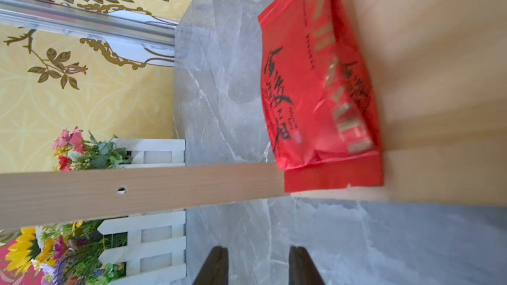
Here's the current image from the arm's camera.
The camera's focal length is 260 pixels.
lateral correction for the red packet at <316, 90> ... Right
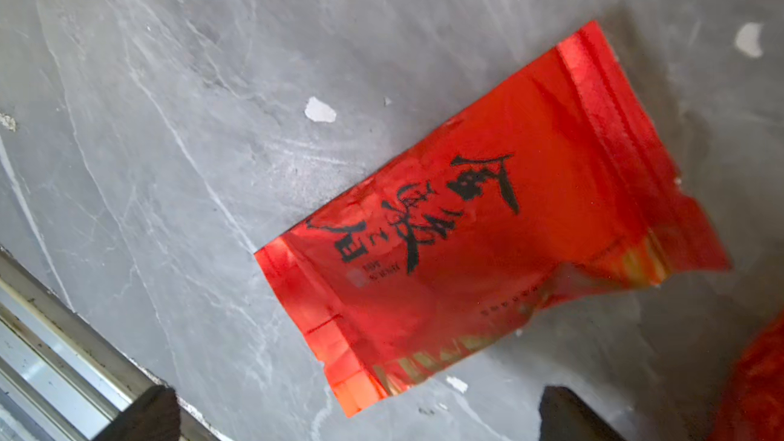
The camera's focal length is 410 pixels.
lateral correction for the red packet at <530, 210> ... Right
